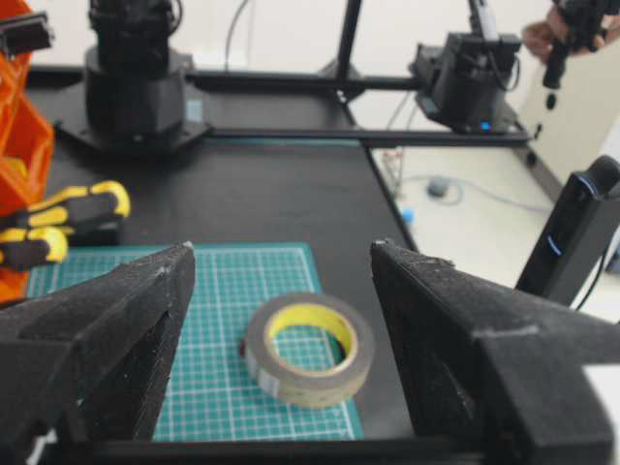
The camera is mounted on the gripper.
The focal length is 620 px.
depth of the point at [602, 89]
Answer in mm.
2024 mm

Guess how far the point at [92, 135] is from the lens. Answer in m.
0.788 m

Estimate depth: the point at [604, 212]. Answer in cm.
41.9 cm

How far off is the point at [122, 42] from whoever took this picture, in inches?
29.8 in

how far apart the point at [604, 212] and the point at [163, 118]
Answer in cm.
55.1 cm

